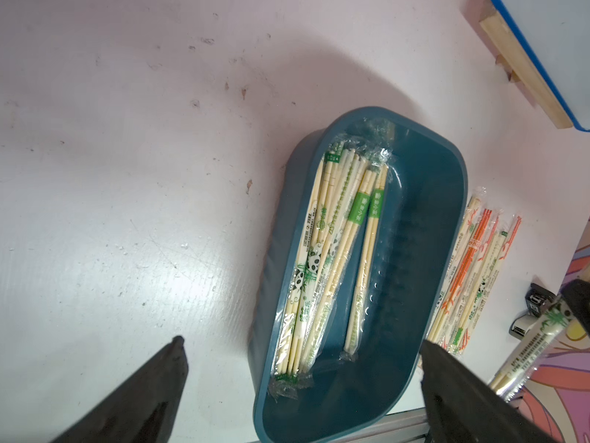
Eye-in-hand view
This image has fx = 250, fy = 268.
**Question:** the surface at <376, 74> further than 10cm from cam
Answer yes or no.
**Answer:** yes

**Question:** the depth at the surface at <248, 185> in cm? Roughly is fine. Number only.
**Answer:** 19

**Question:** Estimate the distance between the camera and the surface at <218, 82>. [cm] Roughly is fine. Number only.
**Answer:** 17

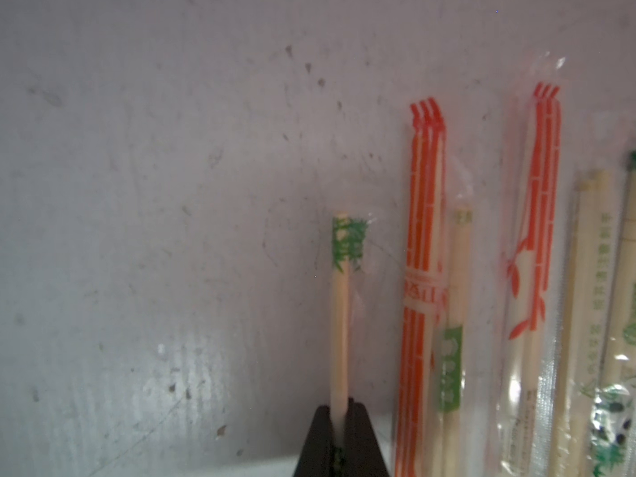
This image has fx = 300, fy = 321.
**Question:** the surface at <197, 54> further than 4cm from cam
Answer yes or no.
**Answer:** yes

**Question:** the depth at the surface at <374, 449> in cm? Roughly is fine. Number only.
**Answer:** 7

**Question:** Estimate the distance between the camera and the surface at <263, 396>. [cm] Roughly is fine. Number only.
**Answer:** 9

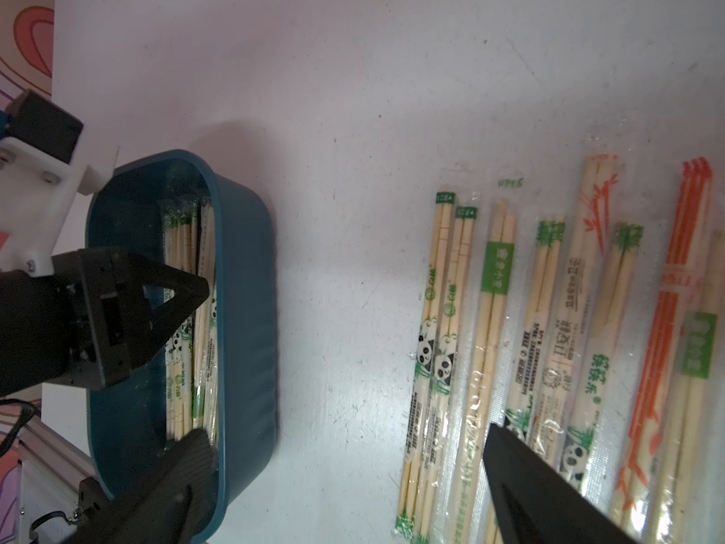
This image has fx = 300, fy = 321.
**Question:** the surface at <394, 195> further than 10cm from cam
Answer yes or no.
**Answer:** yes

**Question:** the depth at the surface at <687, 41> in cm? Roughly is fine. Number only.
**Answer:** 15

**Question:** Estimate the distance between the camera and the surface at <707, 440>. [cm] Roughly is fine. Number only.
**Answer:** 14

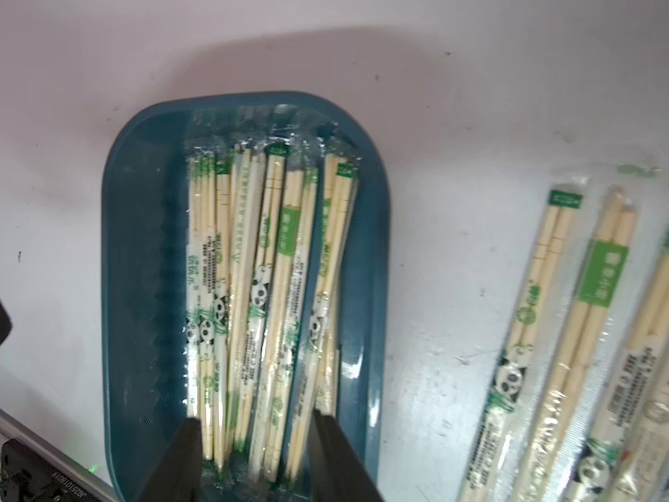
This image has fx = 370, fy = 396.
**Question:** the surface at <14, 143> further than 60cm from cam
Answer yes or no.
**Answer:** no

**Question:** the depth at the surface at <141, 424> in cm? Roughly is fine. Number only.
**Answer:** 25

**Question:** Estimate the distance between the camera and the surface at <432, 454>. [cm] Roughly is fine. Number only.
**Answer:** 23

